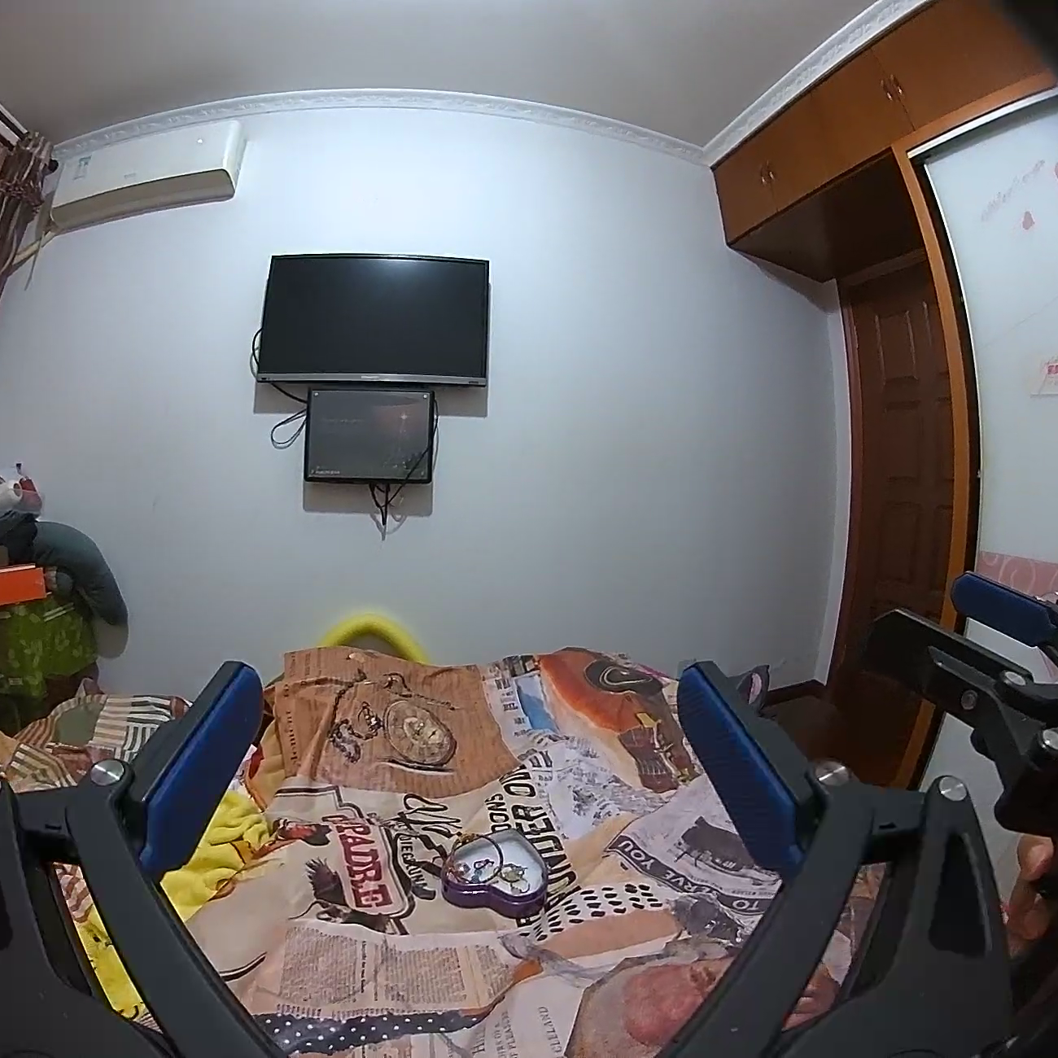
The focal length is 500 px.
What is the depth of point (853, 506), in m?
1.766
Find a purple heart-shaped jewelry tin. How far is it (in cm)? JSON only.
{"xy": [496, 872], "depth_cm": 38.8}
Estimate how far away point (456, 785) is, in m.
0.675
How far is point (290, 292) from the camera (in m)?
1.402
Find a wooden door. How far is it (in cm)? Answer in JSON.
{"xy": [891, 504], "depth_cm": 153.7}
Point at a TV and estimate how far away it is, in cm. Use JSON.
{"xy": [374, 319], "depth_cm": 145.5}
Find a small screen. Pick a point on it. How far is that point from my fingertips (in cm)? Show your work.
Where the fingertips would meet: pixel (469, 654), depth ≈ 13.1 cm
Small screen: pixel (369, 434), depth ≈ 148.0 cm
Forward = object depth − fingertip depth = 148.0 − 13.1 = 134.9 cm
Right of the fingertips ≈ -30.5 cm
Down from the fingertips ≈ -30.8 cm
Straight-line distance = √(forward² + right² + down²) = √(134.9² + (-30.5)² + (-30.8)²) = 141.7 cm
